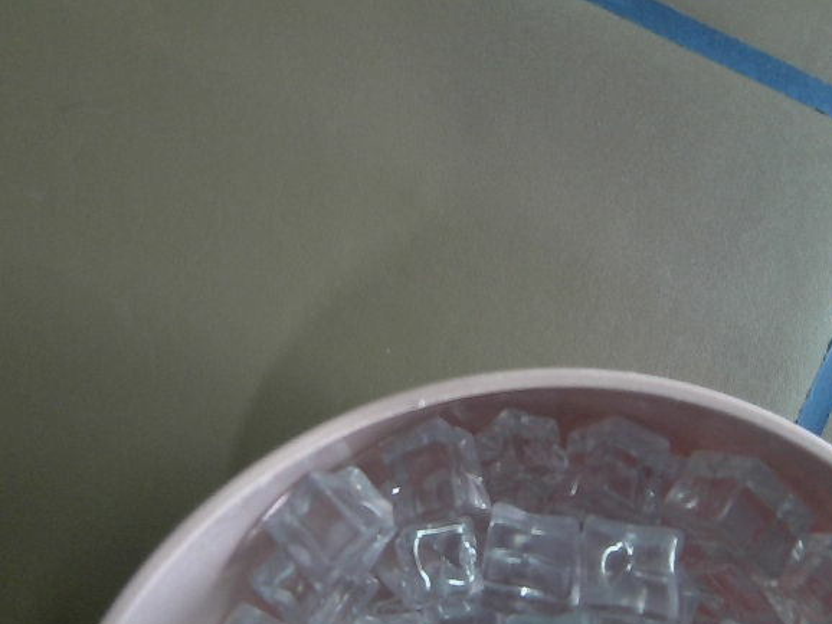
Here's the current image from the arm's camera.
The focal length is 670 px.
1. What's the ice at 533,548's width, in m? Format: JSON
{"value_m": 0.024}
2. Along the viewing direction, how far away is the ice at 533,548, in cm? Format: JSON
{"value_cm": 17.4}
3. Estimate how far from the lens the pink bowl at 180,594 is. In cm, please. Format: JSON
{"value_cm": 14.5}
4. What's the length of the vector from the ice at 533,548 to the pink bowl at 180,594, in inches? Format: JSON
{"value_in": 3.4}
